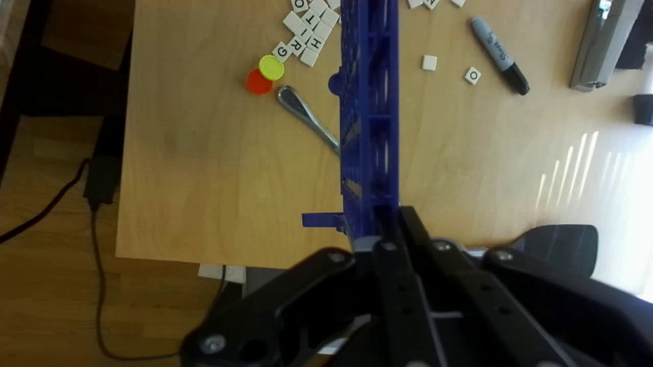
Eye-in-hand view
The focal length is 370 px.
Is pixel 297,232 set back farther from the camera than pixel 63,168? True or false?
False
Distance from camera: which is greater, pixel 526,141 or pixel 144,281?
Pixel 144,281 is further away.
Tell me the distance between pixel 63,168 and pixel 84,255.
They're about 10.9 inches apart.
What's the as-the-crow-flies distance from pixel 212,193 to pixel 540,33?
Roughly 20.9 inches.
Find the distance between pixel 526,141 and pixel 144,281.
Roughly 47.3 inches.
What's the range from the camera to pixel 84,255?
About 46.7 inches.
